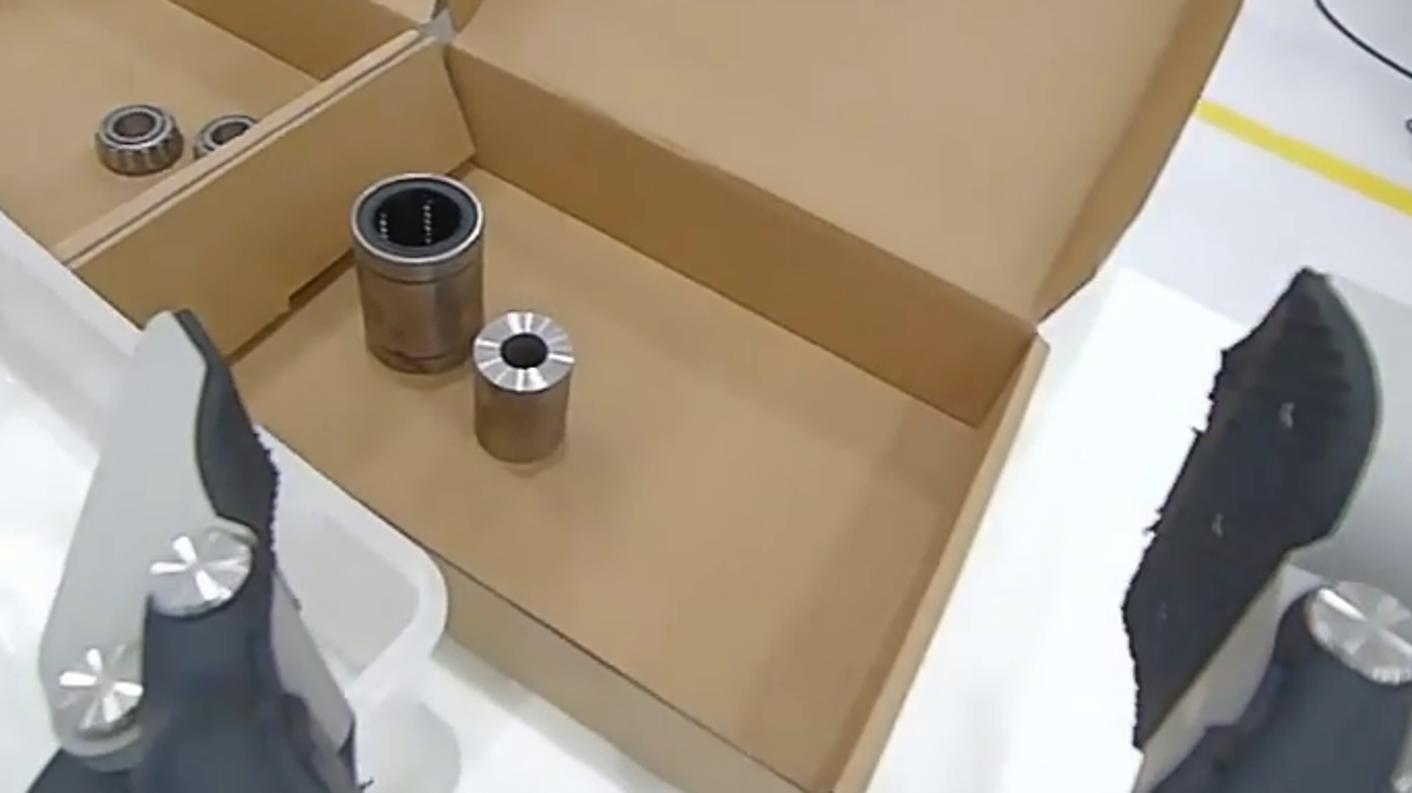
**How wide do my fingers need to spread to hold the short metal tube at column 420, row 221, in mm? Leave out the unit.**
48

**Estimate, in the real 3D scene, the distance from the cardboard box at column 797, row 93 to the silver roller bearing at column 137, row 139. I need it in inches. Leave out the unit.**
12.4

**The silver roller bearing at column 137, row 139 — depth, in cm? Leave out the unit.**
46.6

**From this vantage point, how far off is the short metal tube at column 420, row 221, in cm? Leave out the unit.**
40.6

